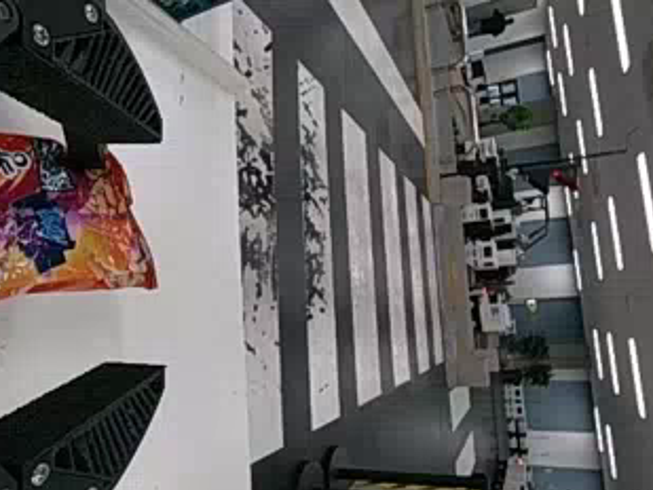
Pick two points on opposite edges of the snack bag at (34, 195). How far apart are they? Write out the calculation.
Actual span ~ 13.2 cm
Edges: (26, 137), (49, 290)
Span in pixels = sqrt((49 - 26)**2 + (290 - 137)**2) = 155 px
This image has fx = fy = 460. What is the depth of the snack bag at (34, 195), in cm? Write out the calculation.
Distance from the camera = focal length * actual span / span in pixels = 460 * 13.2 / 155 = 39.2 cm
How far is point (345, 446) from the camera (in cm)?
295.0
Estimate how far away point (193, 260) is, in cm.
67.3
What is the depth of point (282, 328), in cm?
237.7
